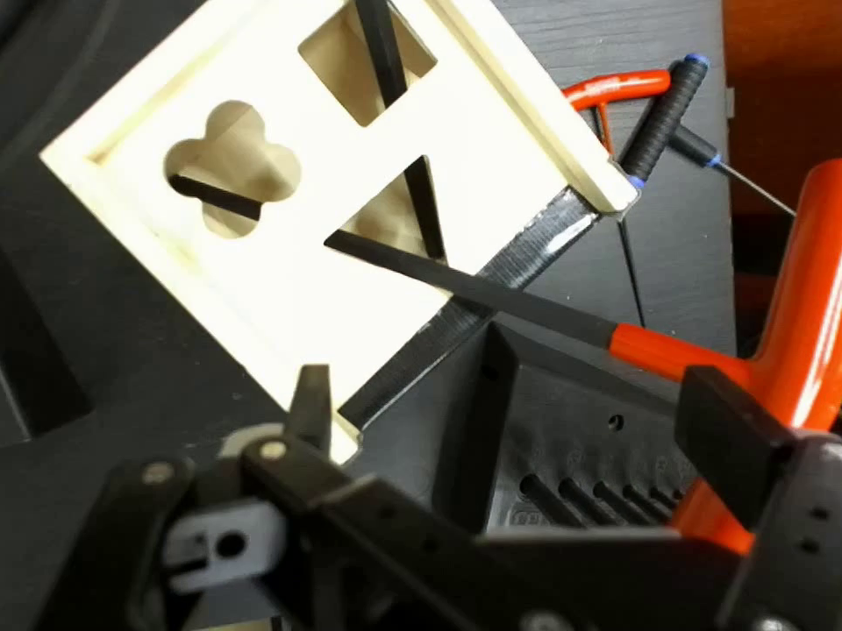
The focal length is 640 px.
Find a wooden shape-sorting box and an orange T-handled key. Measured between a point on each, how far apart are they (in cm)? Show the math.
Wooden shape-sorting box: pixel (246, 110), depth ≈ 21.4 cm
Orange T-handled key: pixel (624, 86), depth ≈ 34.4 cm
Gap across the image ≈ 18.3 cm
Depth gap = 34.4 - 21.4 = 13.0 cm
Straight-line distance = √(gap across the image² + depth gap²) = √(18.3² + 13.0²) = 22.4 cm
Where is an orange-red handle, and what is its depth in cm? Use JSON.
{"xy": [800, 366], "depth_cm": 15.5}
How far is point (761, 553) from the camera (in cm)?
8.3
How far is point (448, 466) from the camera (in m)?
0.37
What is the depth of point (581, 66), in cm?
35.0
